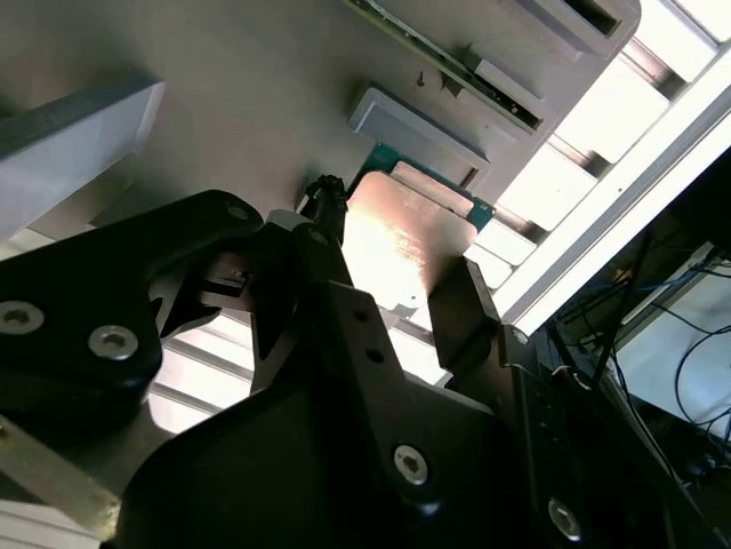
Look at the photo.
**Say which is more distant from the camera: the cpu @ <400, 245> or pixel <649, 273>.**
Pixel <649, 273> lies farther out.

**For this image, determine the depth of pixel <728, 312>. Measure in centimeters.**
Pixel <728, 312> sits about 112.0 centimeters away.

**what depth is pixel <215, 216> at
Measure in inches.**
The camera is 4.1 inches from pixel <215, 216>.

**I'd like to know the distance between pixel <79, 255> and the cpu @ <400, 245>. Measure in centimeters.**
I get 9.5 centimeters.

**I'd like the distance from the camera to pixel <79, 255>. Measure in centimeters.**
That's 7.8 centimeters.

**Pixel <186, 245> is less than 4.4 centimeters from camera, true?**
no

